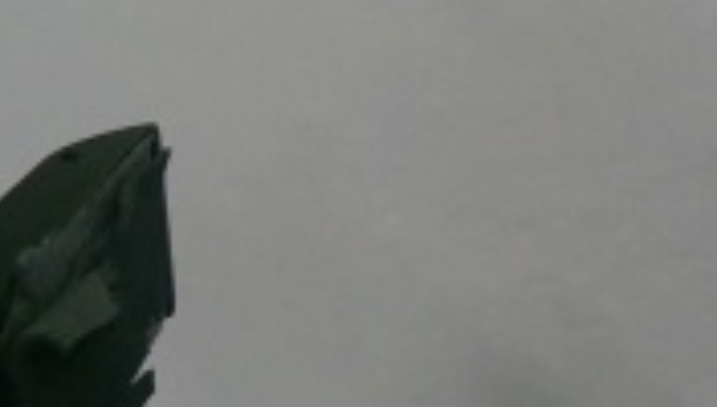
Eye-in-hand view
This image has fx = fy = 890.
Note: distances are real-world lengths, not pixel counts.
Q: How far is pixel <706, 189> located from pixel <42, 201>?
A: Around 130 mm
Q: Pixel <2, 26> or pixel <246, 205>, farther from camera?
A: Pixel <2, 26>
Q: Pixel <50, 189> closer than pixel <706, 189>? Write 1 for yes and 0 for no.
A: 1
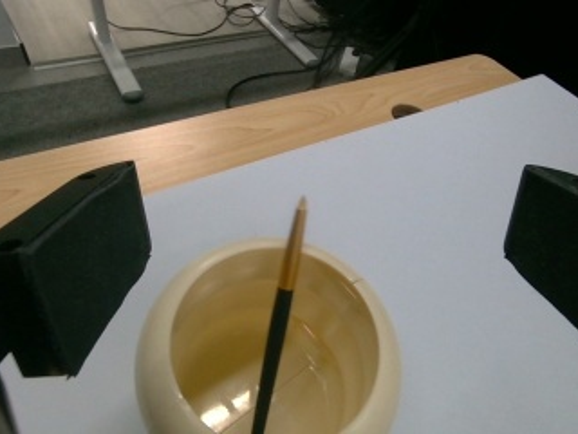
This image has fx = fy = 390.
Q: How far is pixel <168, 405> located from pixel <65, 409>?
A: Around 114 mm
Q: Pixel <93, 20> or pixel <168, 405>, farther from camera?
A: Pixel <93, 20>
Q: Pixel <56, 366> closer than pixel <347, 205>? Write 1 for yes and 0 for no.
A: 1
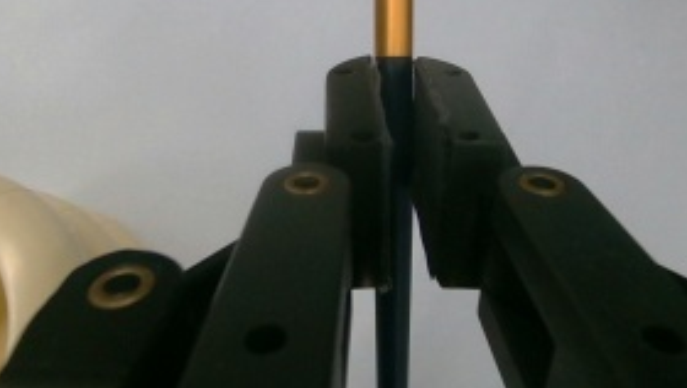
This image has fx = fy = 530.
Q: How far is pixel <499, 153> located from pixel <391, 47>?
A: Around 36 mm
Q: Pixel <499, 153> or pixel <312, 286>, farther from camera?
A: Pixel <499, 153>
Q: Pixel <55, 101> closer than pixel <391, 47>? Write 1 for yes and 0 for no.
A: 0
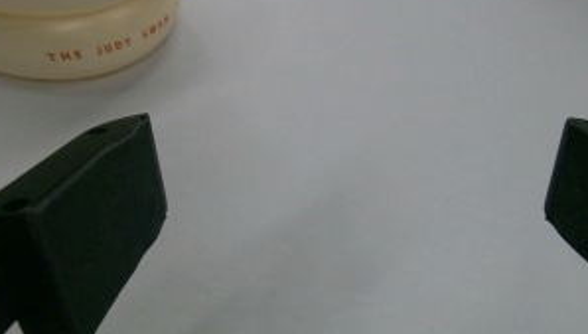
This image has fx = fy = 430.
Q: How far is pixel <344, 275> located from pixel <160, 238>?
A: Around 69 mm
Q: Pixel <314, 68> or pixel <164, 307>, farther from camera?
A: Pixel <314, 68>
